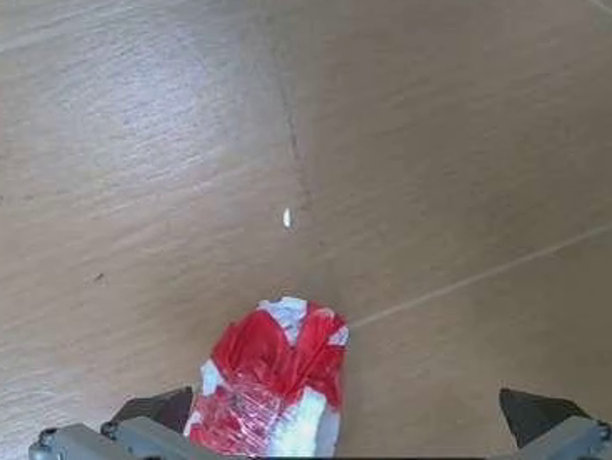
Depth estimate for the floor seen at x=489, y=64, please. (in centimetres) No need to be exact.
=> The depth is 28 centimetres.
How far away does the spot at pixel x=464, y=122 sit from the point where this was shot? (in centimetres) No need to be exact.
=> I'd say 28 centimetres.
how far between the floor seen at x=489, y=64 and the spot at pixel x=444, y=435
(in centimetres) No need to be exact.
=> They're about 16 centimetres apart.
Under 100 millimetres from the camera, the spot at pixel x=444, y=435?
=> No.
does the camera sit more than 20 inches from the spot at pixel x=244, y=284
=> No.
